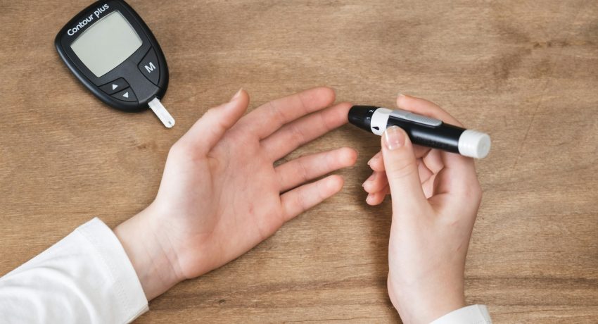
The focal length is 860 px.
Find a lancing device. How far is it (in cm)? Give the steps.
Position in the image: (422, 129)
Edge pixels: (349, 111), (490, 148)
Apparent size = √((490 − 349)² + (148 − 111)²) = 146 px
Physical size ≈ 9.6 cm
Distance = focal length × physical size / apparent size = 860 × 9.6 / 146 = 56.5 cm
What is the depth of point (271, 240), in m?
0.630
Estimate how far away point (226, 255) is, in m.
0.613
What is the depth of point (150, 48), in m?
0.642
